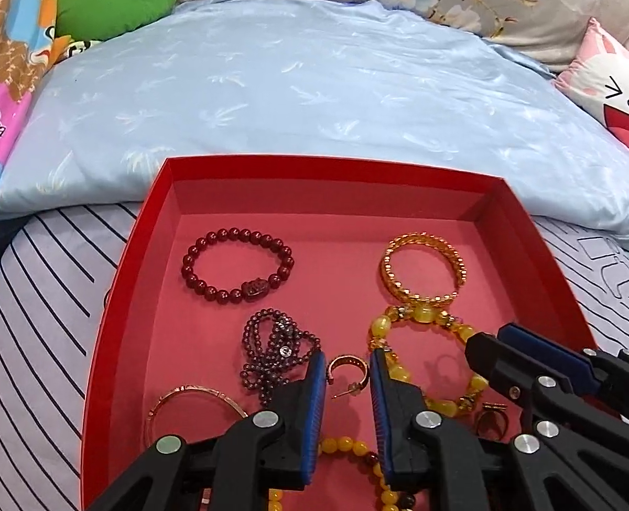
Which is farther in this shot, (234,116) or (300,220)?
(234,116)

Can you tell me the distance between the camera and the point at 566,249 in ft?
0.779

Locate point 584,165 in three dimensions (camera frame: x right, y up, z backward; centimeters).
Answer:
(36.0, 13.1, -31.2)

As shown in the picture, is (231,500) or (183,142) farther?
(183,142)

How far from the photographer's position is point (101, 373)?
103mm

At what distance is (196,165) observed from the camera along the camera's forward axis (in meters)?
0.189

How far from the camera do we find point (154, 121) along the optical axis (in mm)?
232

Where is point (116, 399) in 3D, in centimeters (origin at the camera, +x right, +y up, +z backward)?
(-8.9, -6.0, -11.2)

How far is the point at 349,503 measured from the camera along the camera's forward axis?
11.3 centimetres

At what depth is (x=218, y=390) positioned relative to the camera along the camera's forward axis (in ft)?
0.478

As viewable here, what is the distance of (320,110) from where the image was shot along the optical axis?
267mm

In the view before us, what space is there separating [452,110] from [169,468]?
1.246ft

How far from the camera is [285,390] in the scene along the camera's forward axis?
95 mm

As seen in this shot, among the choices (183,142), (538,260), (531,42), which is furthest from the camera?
(531,42)

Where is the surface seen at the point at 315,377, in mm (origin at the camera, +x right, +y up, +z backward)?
(0, -39, -99)

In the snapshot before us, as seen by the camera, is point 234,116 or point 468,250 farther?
point 234,116

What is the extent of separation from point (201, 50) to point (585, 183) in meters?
0.531

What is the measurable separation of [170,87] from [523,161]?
36.8 cm

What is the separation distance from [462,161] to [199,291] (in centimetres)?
22.5

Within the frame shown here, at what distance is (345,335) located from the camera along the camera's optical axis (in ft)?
0.561

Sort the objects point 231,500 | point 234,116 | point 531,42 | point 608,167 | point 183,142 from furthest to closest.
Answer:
point 531,42
point 608,167
point 234,116
point 183,142
point 231,500

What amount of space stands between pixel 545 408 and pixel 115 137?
31.2 centimetres

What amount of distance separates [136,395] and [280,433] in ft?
0.327
